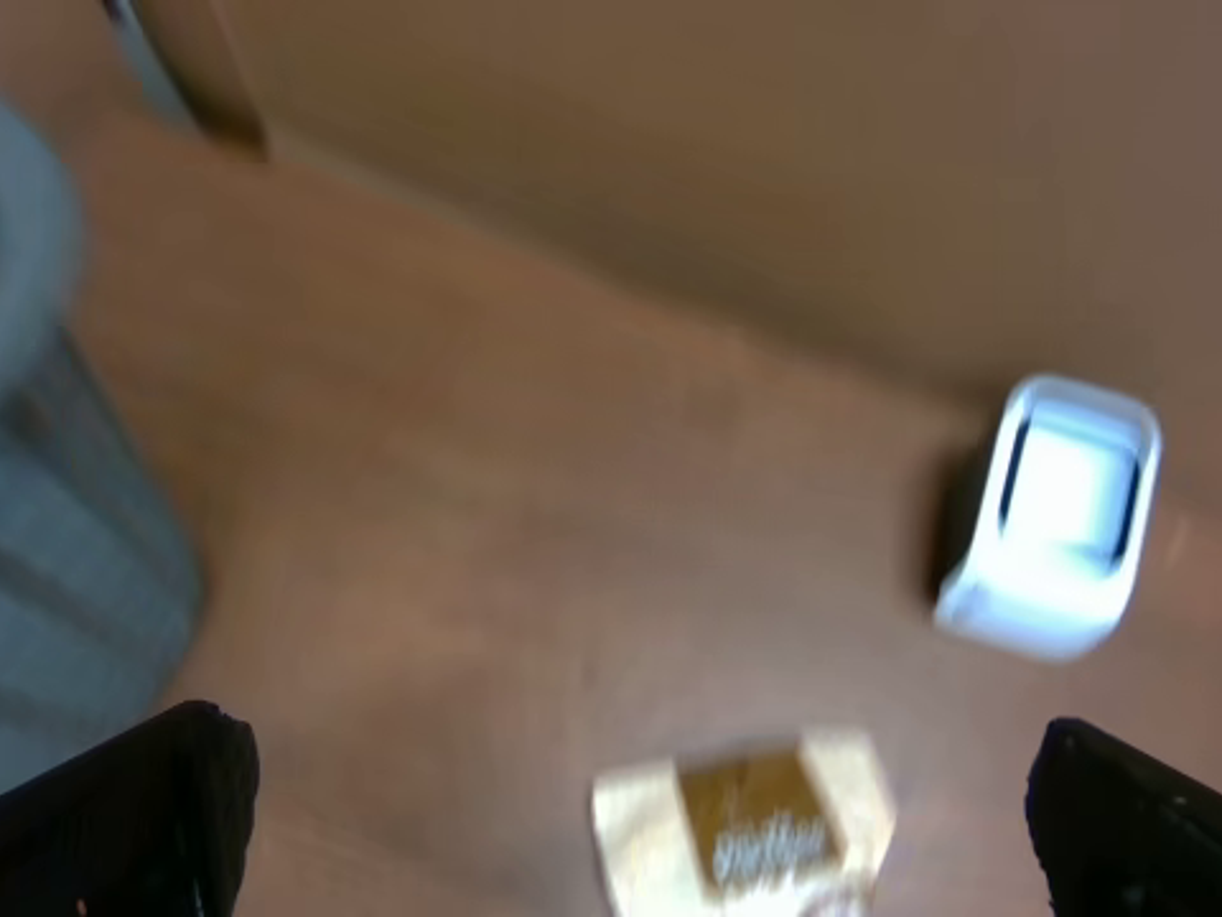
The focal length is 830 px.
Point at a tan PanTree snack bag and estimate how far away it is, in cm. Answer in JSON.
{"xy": [747, 836], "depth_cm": 40.8}
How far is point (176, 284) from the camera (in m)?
0.53
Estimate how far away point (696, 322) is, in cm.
56.5
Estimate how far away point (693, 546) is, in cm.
49.3
